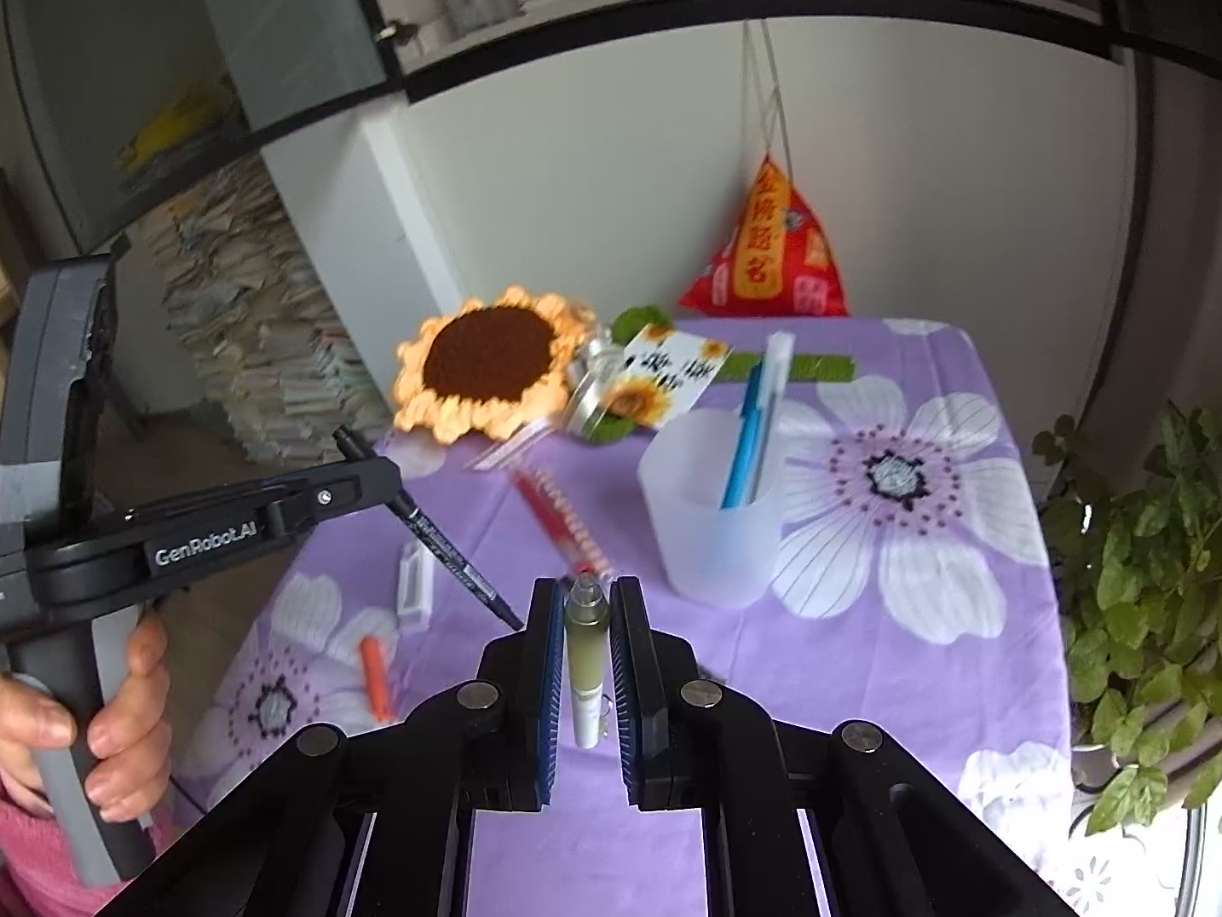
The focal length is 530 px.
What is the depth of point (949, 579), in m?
0.26
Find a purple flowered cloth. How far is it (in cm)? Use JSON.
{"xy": [908, 611], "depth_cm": 25.3}
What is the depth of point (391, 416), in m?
1.16
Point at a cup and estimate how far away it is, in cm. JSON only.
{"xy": [718, 553], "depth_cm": 25.5}
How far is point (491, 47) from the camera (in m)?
0.54
